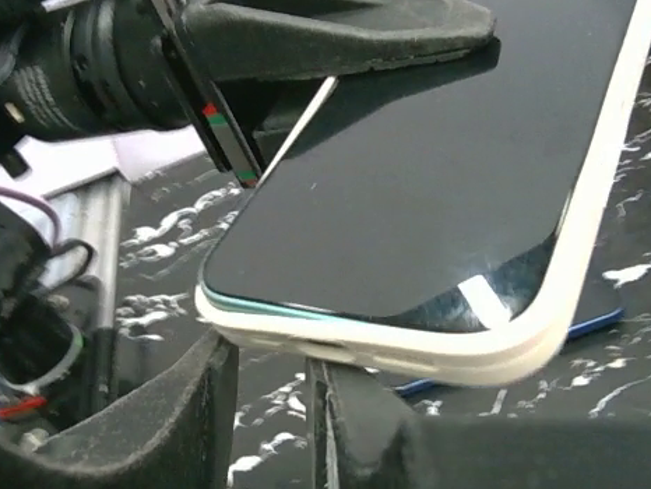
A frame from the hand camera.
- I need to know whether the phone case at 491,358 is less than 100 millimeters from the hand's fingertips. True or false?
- true
